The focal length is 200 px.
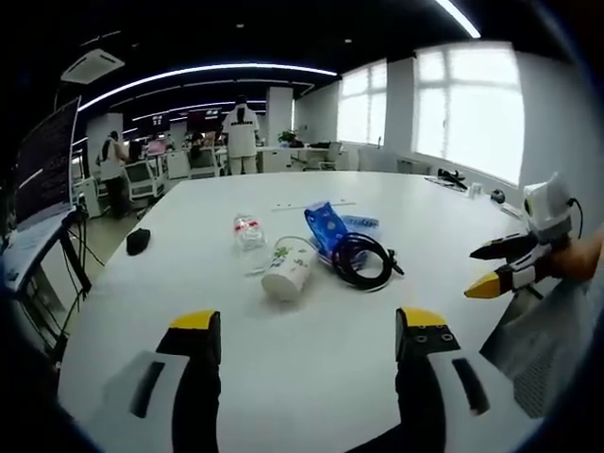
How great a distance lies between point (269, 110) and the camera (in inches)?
203.26

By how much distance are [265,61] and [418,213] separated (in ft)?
14.802

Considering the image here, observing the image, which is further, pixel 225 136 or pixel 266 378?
pixel 225 136

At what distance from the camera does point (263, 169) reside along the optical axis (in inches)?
124.11

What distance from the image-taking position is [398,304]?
0.856ft

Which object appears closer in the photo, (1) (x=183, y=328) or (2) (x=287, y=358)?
(1) (x=183, y=328)

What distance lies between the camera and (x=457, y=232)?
0.492m

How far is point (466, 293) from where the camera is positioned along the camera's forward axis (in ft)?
0.567

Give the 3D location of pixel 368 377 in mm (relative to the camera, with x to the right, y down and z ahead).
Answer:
(65, 165, 161)

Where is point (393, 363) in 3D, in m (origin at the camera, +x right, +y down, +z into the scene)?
(0.098, 0.161, 0.173)

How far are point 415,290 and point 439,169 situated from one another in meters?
1.806

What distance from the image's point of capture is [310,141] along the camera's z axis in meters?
5.916

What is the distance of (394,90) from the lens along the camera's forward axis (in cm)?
258.2

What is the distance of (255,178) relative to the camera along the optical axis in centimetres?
98.3

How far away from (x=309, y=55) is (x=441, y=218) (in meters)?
4.507

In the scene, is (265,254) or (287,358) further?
(265,254)

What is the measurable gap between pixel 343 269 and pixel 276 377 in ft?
0.629
